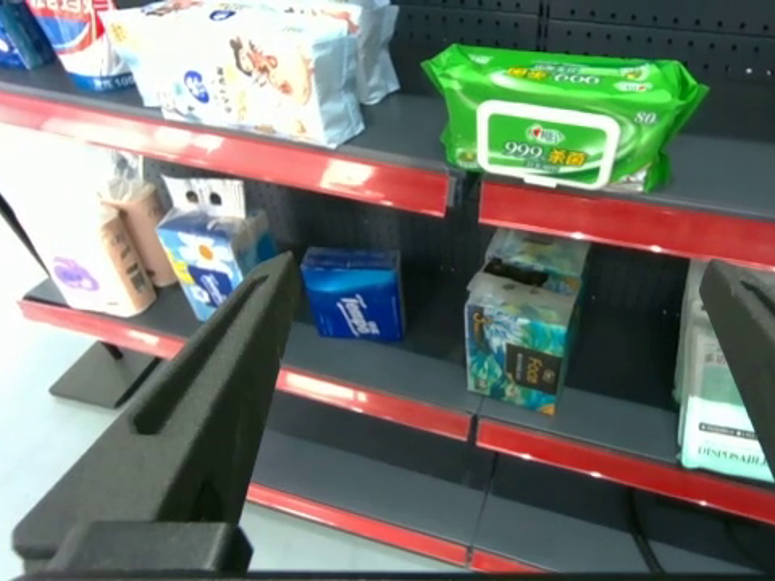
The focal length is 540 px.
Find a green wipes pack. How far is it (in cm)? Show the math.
Position in the image: (567, 120)
Edge pixels: (449, 111), (679, 129)
Size in pixels = √((679 − 449)² + (129 − 111)²) = 231 px
Real size ≈ 18.5 cm
Depth = focal length × real size / size in pixels = 540 × 18.5 / 231 = 43.2 cm
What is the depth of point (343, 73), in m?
0.499
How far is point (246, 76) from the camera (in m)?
0.497
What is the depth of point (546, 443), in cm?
72.7
